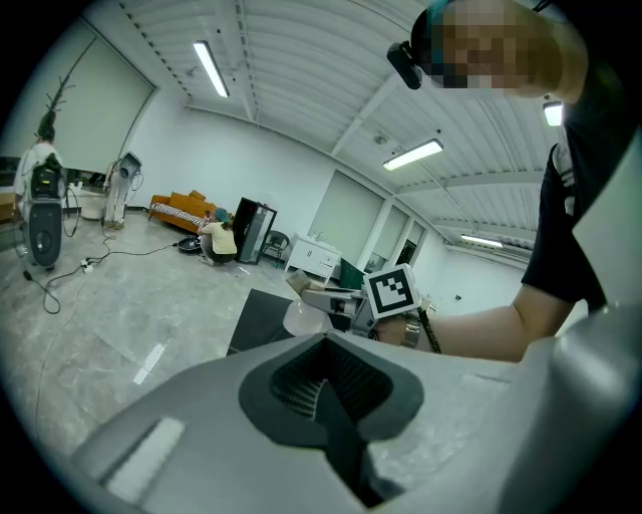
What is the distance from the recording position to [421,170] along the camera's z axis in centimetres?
228.4

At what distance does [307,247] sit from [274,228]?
898 mm

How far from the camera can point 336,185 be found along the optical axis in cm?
333.6

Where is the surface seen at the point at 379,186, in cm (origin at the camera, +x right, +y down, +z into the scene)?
(145.0, -182.0, 350.5)

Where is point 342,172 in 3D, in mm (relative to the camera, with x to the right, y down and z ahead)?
(466, -2001, 3245)

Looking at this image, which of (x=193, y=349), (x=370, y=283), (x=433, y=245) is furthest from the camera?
(x=433, y=245)

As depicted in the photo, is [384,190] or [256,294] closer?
[256,294]

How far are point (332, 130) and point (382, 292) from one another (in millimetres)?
3187

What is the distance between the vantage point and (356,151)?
2.65 metres

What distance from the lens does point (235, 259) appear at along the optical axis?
2.33 m

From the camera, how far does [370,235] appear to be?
148.85 inches

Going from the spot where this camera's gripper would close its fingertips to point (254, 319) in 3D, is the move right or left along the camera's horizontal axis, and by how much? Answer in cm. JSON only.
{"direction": "left", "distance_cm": 14.8}

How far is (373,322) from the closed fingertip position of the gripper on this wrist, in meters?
0.10

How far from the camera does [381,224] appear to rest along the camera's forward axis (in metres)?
3.73

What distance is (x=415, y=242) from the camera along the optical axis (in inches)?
164.52

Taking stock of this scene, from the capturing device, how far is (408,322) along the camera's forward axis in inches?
7.63

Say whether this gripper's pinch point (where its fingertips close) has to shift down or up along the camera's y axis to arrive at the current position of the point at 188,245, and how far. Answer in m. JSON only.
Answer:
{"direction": "up", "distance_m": 0.231}

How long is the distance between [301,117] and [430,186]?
2.79 metres

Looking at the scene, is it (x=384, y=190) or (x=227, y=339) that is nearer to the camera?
(x=227, y=339)

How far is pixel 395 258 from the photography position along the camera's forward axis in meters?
4.02

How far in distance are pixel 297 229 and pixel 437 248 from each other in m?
4.35

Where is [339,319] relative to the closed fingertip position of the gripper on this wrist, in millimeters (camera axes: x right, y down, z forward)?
(23, 61, 157)

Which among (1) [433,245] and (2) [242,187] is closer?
(2) [242,187]

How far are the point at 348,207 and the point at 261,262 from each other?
2.35 metres

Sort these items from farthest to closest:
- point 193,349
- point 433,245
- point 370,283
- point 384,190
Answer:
point 433,245 → point 384,190 → point 193,349 → point 370,283

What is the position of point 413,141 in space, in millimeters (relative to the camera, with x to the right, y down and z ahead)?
(1360, -1744, 1722)

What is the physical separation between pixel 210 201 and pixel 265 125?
196.6 centimetres
